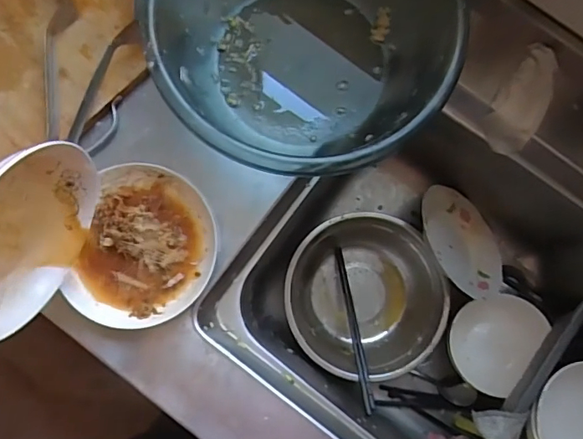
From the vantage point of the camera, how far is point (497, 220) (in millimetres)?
774

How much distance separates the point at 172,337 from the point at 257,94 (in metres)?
0.290

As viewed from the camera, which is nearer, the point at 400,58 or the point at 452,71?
the point at 452,71

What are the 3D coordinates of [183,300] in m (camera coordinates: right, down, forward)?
(-0.115, 0.086, 0.521)

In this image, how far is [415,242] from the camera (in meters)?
0.729

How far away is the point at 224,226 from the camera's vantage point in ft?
1.847

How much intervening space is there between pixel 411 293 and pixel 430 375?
5.09 inches

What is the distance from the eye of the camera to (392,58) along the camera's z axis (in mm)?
567

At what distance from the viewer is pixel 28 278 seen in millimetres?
446

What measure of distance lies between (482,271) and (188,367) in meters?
0.458

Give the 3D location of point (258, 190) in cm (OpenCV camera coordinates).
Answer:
(-3.8, -3.3, 56.4)

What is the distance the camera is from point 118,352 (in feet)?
1.750

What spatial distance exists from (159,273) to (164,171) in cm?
11.0

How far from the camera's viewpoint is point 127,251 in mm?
524

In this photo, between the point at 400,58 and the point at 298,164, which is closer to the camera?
the point at 298,164

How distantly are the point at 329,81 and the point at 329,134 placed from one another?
0.205ft

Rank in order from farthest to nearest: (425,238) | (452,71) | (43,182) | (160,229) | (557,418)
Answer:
1. (425,238)
2. (557,418)
3. (160,229)
4. (452,71)
5. (43,182)

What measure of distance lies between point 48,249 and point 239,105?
25.5 cm

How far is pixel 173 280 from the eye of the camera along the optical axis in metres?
0.532

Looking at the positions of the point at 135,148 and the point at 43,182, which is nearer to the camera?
the point at 43,182

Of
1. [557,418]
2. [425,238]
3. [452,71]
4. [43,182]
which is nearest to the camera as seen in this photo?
[43,182]

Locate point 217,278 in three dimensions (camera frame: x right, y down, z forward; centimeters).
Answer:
(-8.3, 6.6, 54.9)

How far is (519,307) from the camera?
2.389 feet
